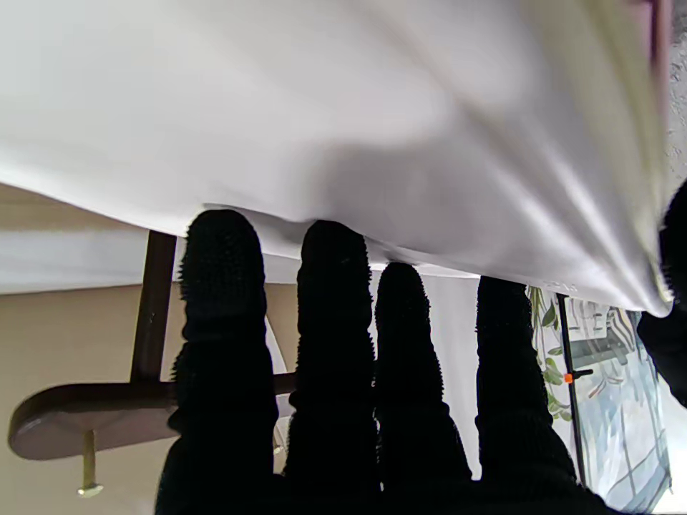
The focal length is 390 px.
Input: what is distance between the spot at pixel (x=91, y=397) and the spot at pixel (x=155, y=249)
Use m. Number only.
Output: 0.086
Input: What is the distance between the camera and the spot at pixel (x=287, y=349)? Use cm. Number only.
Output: 48.6
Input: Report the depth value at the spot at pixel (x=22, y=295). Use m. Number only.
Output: 0.447
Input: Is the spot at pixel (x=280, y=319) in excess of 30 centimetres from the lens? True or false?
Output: True
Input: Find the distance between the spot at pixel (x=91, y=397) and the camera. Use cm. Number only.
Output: 23.0
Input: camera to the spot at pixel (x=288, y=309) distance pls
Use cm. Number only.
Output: 50.5
